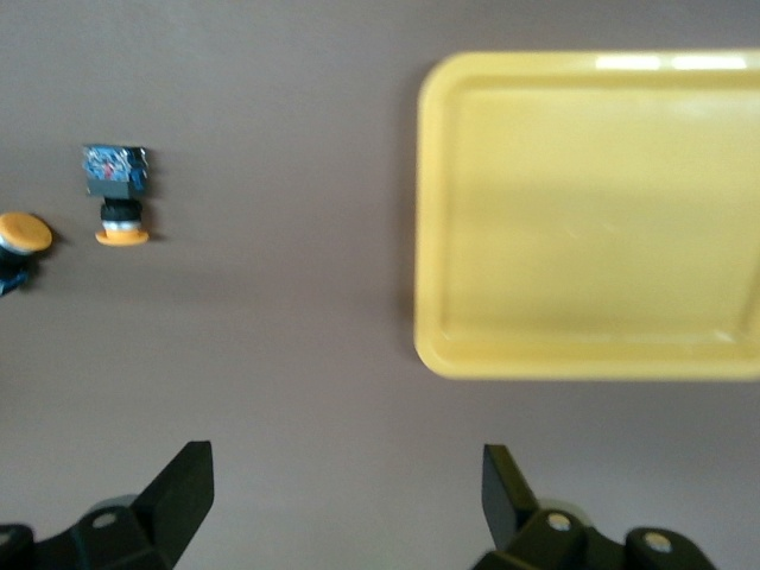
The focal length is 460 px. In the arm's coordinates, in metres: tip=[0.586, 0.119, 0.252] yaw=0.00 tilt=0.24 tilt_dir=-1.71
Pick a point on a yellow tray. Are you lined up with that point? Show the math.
Yellow tray: pixel (594, 214)
Where the gripper would land: (376, 255)
Offset right in the picture ≈ 0.184 m
Offset up in the picture ≈ 0.035 m
Picture right, in the arm's axes = (cos(yaw), sin(yaw)) = (cos(0.00), sin(0.00)) = (1.000, 0.000)
Picture up, in the arm's axes = (-sin(yaw), cos(yaw)) = (0.000, 1.000)
Move = offset right × picture right + offset up × picture up = 0.184 × (1.000, 0.000) + 0.035 × (0.000, 1.000) = (0.184, 0.035) m
Target = tip + move = (0.586, 0.119) + (0.184, 0.035) = (0.770, 0.154) m
Length of the move = √(0.184² + 0.035²) = 0.187 m
Lined up (within 0.02 m)? 0.187 ≥ 0.02, so no
